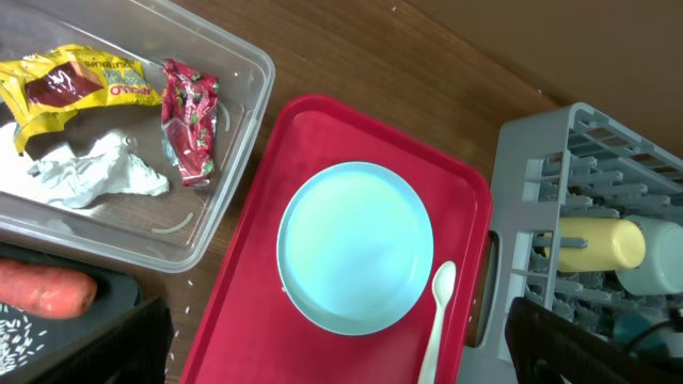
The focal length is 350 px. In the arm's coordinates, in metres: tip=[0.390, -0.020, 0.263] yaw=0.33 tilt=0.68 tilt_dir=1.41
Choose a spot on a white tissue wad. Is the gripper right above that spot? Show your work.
White tissue wad: at (75, 179)
Spot straight below the gripper: (241, 259)
Gap right in the picture ≈ -0.142 m
Gap up in the picture ≈ 0.069 m
Picture right, in the arm's axes = (cos(yaw), sin(yaw)) = (cos(0.33), sin(0.33)) = (0.946, 0.324)
Picture up, in the arm's axes = (-sin(yaw), cos(yaw)) = (-0.324, 0.946)
Move = gap right × picture right + gap up × picture up = -0.142 × (0.946, 0.324) + 0.069 × (-0.324, 0.946) = (-0.157, 0.019) m
Goal = tip + move = (0.390, -0.020) + (-0.157, 0.019) = (0.233, -0.001) m
Length of the move = √((-0.157)² + 0.019²) = 0.158 m
Lined up (within 0.02 m)? 0.158 ≥ 0.02, so no
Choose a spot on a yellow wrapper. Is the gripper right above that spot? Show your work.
Yellow wrapper: at (69, 79)
Spot straight below the gripper: (241, 259)
Gap right in the picture ≈ -0.142 m
Gap up in the picture ≈ 0.143 m
Picture right, in the arm's axes = (cos(yaw), sin(yaw)) = (cos(0.33), sin(0.33)) = (0.946, 0.324)
Picture up, in the arm's axes = (-sin(yaw), cos(yaw)) = (-0.324, 0.946)
Move = gap right × picture right + gap up × picture up = -0.142 × (0.946, 0.324) + 0.143 × (-0.324, 0.946) = (-0.181, 0.089) m
Goal = tip + move = (0.390, -0.020) + (-0.181, 0.089) = (0.209, 0.069) m
Length of the move = √((-0.181)² + 0.089²) = 0.202 m
Lined up (within 0.02 m)? 0.202 ≥ 0.02, so no
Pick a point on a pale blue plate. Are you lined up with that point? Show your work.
Pale blue plate: at (354, 236)
Spot straight below the gripper: (241, 259)
Gap right in the picture ≈ 0.123 m
Gap up in the picture ≈ 0.026 m
Picture right, in the arm's axes = (cos(yaw), sin(yaw)) = (cos(0.33), sin(0.33)) = (0.946, 0.324)
Picture up, in the arm's axes = (-sin(yaw), cos(yaw)) = (-0.324, 0.946)
Move = gap right × picture right + gap up × picture up = 0.123 × (0.946, 0.324) + 0.026 × (-0.324, 0.946) = (0.108, 0.064) m
Goal = tip + move = (0.390, -0.020) + (0.108, 0.064) = (0.498, 0.044) m
Length of the move = √(0.108² + 0.064²) = 0.126 m
Lined up (within 0.02 m)? 0.126 ≥ 0.02, so no
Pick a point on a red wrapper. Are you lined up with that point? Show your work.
Red wrapper: at (190, 92)
Spot straight below the gripper: (241, 259)
Gap right in the picture ≈ -0.057 m
Gap up in the picture ≈ 0.159 m
Picture right, in the arm's axes = (cos(yaw), sin(yaw)) = (cos(0.33), sin(0.33)) = (0.946, 0.324)
Picture up, in the arm's axes = (-sin(yaw), cos(yaw)) = (-0.324, 0.946)
Move = gap right × picture right + gap up × picture up = -0.057 × (0.946, 0.324) + 0.159 × (-0.324, 0.946) = (-0.105, 0.132) m
Goal = tip + move = (0.390, -0.020) + (-0.105, 0.132) = (0.285, 0.112) m
Length of the move = √((-0.105)² + 0.132²) = 0.169 m
Lined up (within 0.02 m)? 0.169 ≥ 0.02, so no
